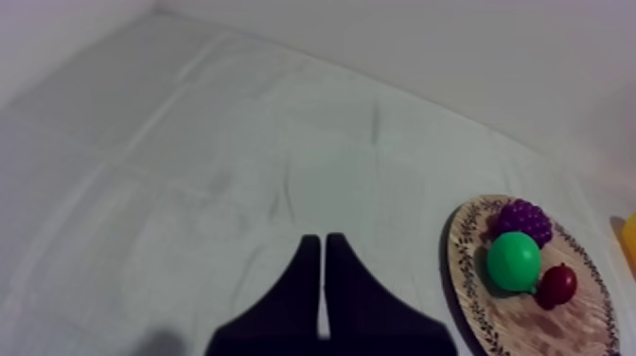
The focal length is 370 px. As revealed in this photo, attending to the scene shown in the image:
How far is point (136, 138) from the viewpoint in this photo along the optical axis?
0.40 metres

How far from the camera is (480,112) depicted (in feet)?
2.14

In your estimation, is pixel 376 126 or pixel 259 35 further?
pixel 259 35

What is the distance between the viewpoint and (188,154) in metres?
0.40

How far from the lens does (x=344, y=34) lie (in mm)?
627

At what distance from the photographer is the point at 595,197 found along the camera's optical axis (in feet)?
2.08

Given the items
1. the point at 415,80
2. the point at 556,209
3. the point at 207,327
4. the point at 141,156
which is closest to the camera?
the point at 207,327

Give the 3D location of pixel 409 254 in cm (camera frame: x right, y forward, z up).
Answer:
(9.8, 37.8, -7.8)

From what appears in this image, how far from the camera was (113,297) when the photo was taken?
262 mm

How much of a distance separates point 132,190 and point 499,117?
644mm

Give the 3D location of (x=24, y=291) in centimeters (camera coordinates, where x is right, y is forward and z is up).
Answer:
(-25.9, 23.5, -9.7)

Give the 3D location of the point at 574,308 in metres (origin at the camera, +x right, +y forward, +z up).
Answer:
(0.322, 0.357, -0.160)

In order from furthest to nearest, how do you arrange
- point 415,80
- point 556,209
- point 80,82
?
point 415,80
point 556,209
point 80,82

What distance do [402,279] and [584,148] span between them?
1.993 feet

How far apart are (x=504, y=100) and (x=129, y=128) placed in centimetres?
63.9

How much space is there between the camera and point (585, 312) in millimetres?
356

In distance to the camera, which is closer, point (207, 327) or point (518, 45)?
point (207, 327)

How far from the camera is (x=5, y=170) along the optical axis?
304 mm

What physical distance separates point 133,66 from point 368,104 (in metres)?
0.38

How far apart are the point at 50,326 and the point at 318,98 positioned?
18.45 inches

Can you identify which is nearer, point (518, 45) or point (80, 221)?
point (80, 221)

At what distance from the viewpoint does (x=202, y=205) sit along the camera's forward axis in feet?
1.17

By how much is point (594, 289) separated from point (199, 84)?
2.141ft
